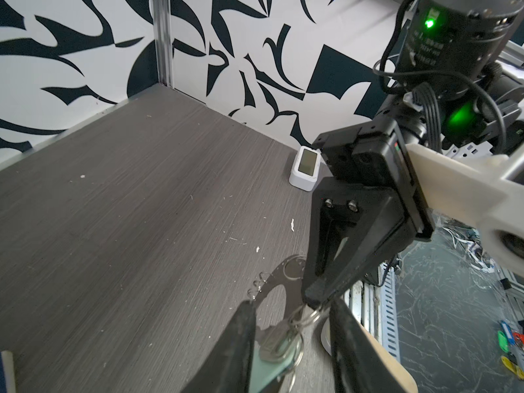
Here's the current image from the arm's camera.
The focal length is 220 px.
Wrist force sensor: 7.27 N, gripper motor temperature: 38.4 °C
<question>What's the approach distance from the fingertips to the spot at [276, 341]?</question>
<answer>The spot at [276, 341] is 1.0 centimeters ahead.</answer>
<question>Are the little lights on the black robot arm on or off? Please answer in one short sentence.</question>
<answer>They are on, glowing green.</answer>
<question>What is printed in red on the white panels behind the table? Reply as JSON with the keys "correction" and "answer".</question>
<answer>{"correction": "The print on the panels is dark, not red.", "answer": "Curved and angular abstract shapes"}</answer>
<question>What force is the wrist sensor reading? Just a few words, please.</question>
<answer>7.27 N</answer>
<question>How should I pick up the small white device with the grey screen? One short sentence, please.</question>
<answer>Grip it gently by its sides and avoid pressing on the screen.</answer>
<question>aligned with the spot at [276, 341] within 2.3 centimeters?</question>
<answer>nope</answer>
